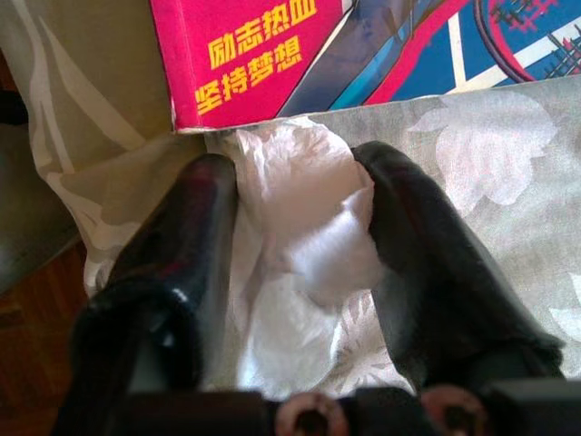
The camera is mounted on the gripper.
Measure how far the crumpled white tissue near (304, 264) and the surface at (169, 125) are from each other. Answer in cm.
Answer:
5.1 centimetres
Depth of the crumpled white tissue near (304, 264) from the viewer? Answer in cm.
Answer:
7.9 centimetres
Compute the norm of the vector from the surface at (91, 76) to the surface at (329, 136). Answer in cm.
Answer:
6.8 centimetres
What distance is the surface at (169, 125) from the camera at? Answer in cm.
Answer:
9.5 centimetres
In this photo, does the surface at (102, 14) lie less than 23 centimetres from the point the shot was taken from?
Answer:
yes
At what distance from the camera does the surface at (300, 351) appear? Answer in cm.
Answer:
9.1 centimetres
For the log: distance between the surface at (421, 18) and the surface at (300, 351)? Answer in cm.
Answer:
9.0 centimetres
